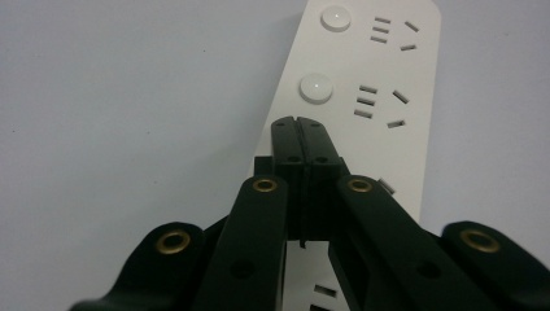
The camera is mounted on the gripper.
**Based on the image, is the round button @ [315, 84] less than 1.3 inches across? Return a boolean.**
true

**The round button @ [315, 84] needs to end up where the power strip @ [358, 79] is; how far left/right, up/down and forward/back should it go by the camera's axes? Measure in inches.**
right by 0.8 inches / up by 0.1 inches / forward by 0.1 inches

